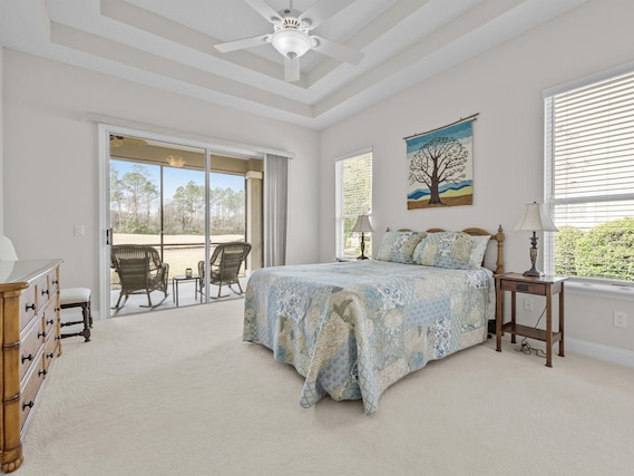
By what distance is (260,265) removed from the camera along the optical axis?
5109mm

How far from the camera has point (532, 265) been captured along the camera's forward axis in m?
2.55

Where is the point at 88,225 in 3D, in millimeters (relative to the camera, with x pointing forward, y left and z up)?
(3796, 2625, 142)

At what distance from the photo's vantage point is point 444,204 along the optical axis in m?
3.58

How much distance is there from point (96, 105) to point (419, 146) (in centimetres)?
384

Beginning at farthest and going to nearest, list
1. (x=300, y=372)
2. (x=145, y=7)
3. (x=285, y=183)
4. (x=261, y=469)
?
(x=285, y=183), (x=145, y=7), (x=300, y=372), (x=261, y=469)

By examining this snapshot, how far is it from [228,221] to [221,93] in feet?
5.76

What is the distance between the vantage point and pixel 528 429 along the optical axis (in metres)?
1.59

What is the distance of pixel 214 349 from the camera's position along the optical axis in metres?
2.84

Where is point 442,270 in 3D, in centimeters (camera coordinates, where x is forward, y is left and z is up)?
(284, -115, -29)

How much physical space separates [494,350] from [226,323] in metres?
2.71

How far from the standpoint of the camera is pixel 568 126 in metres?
2.64

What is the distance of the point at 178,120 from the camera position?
4.31 m

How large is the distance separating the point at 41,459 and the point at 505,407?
2.36 m

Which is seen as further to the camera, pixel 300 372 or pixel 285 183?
pixel 285 183

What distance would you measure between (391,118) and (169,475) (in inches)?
167

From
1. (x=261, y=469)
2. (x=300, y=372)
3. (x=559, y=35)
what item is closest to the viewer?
(x=261, y=469)

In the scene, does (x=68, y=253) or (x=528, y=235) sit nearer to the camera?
(x=528, y=235)

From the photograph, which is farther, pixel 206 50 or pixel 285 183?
pixel 285 183

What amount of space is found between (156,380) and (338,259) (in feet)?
9.76

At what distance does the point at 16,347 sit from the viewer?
145 cm

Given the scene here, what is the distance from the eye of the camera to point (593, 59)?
2455 mm

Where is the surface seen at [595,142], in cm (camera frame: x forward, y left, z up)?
(250, -229, 79)
